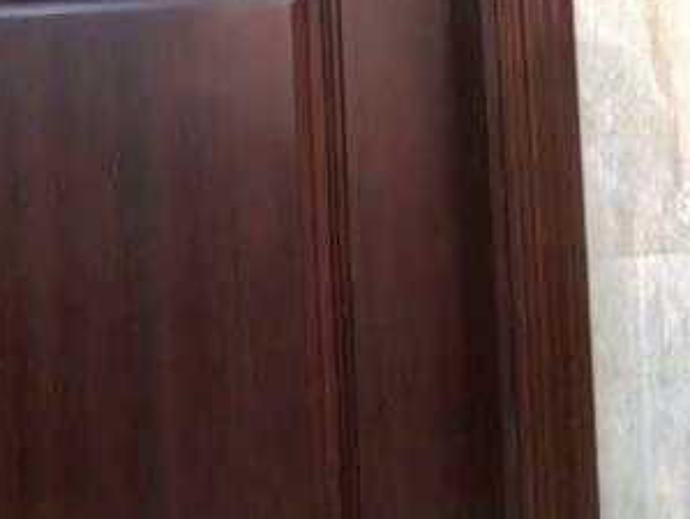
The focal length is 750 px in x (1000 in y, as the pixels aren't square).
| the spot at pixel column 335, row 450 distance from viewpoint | 73.0 cm |
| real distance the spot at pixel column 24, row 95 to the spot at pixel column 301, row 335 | 32.1 cm |
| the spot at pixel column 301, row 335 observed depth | 73.6 cm |
